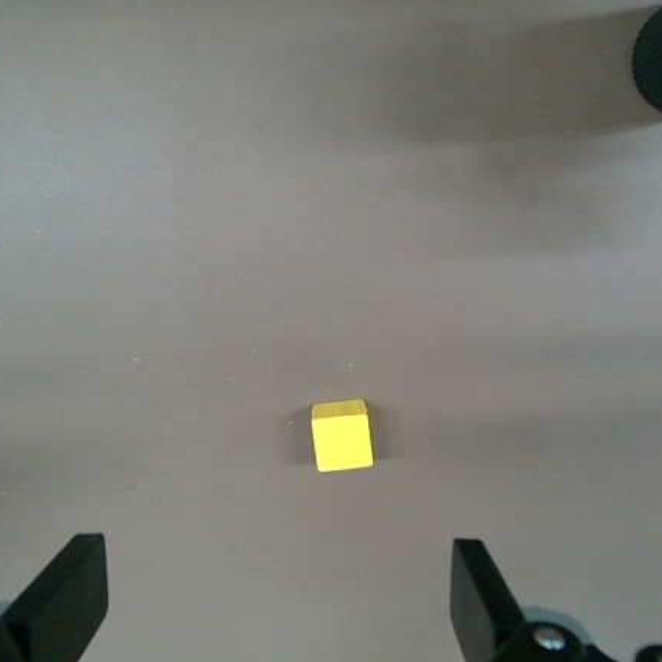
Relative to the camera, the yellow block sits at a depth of twenty inches.
